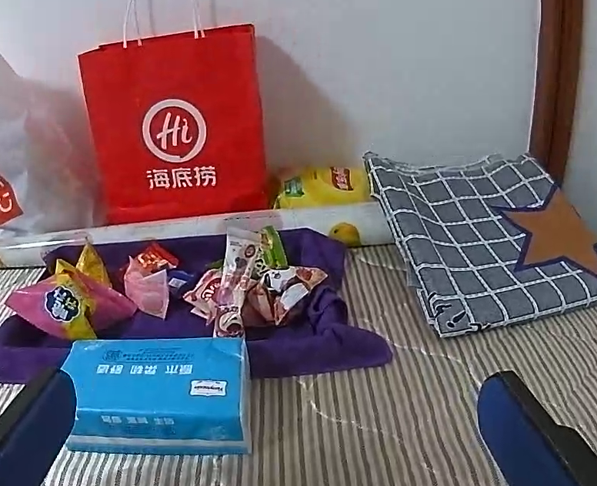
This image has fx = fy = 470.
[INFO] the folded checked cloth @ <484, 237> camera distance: 21.6 inches
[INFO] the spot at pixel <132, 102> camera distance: 21.9 inches
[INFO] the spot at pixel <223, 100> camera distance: 22.0 inches
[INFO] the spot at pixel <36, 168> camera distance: 22.0 inches
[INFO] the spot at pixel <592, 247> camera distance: 20.0 inches
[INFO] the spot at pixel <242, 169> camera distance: 23.9 inches
